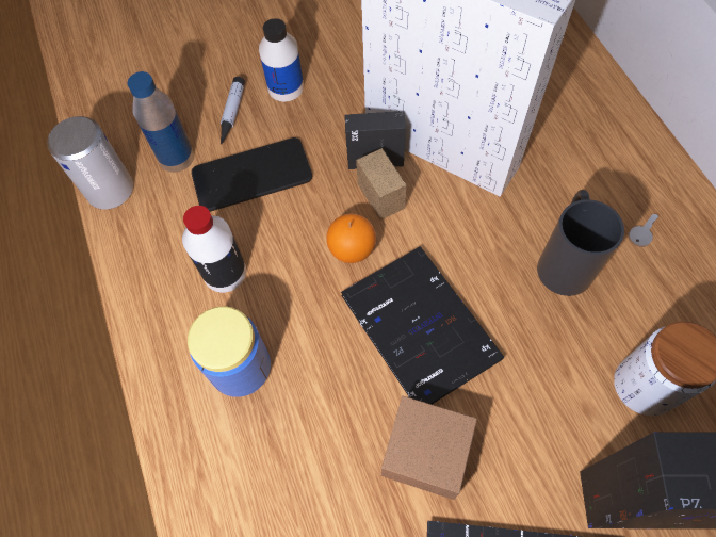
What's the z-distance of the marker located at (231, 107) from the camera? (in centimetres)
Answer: 91.1 centimetres.
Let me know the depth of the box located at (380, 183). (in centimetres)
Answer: 79.8 centimetres.
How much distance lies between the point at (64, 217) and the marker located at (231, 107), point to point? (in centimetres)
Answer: 113.9 centimetres.
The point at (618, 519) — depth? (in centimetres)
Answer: 59.0 centimetres.
